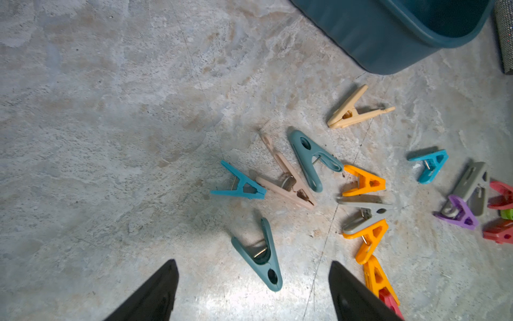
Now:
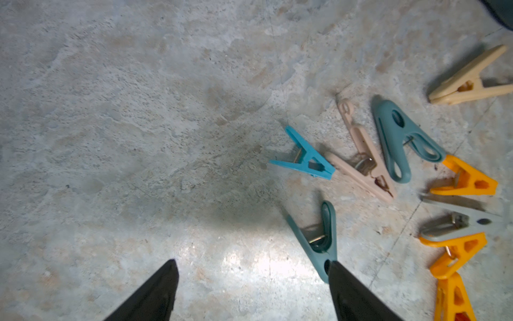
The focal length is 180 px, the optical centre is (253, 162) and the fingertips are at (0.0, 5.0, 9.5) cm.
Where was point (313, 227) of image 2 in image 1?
[259, 242]
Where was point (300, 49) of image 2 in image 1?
[226, 97]
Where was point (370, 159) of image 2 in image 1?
[292, 176]
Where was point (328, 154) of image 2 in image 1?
[258, 178]
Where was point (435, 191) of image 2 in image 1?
[345, 194]
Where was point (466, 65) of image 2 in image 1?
[347, 99]
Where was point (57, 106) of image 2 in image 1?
out of view
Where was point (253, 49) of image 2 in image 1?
[185, 100]
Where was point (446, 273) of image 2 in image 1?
[365, 258]
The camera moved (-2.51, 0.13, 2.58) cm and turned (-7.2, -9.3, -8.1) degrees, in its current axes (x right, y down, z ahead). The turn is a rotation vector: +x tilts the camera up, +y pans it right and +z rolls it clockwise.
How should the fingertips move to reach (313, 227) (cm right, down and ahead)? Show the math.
In image 1: (259, 242)
Lens distortion: small
With the camera's turn undone = (259, 242) rotated by (7.2, 9.3, 8.1) degrees = (278, 219)
Disparity in x = 278 - 313 = -35 px
Pixels from centre = 278 - 253 = 25 px
Depth = (focal length · move right - pixels from centre · move ahead) / disparity = (180 · (-2.51) - 25 · 2.58) / (-35) = (-451.8 - 64.5) / (-35) = -516.3 / (-35) = 14.8 cm
Right of the camera ≈ 4.9 cm
Down from the camera ≈ 4.9 cm
Offset = (right, down, depth) - fingertips = (4.9, 4.9, 14.8) - (0.0, 5.0, 9.5) = (4.9, -0.1, 5.3) cm
If I closed now, would that point be between the fingertips? no
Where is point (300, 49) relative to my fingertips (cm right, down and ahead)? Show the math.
In image 1: (226, 97)
Lens distortion: small
With the camera's turn undone = (226, 97) rotated by (7.2, 9.3, 8.1) degrees = (266, 69)
Disparity in x = 266 - 300 = -34 px
Pixels from centre = 266 - 253 = 13 px
Depth = (focal length · move right - pixels from centre · move ahead) / disparity = (180 · (-2.51) - 13 · 2.58) / (-34) = (-451.8 - 33.54) / (-34) = -485.34 / (-34) = 14.3 cm
Right of the camera ≈ 3.8 cm
Down from the camera ≈ -8.5 cm
Offset = (right, down, depth) - fingertips = (3.8, -8.5, 14.3) - (0.0, 5.0, 9.5) = (3.8, -13.5, 4.8) cm
If I closed now, would that point be between the fingertips? no
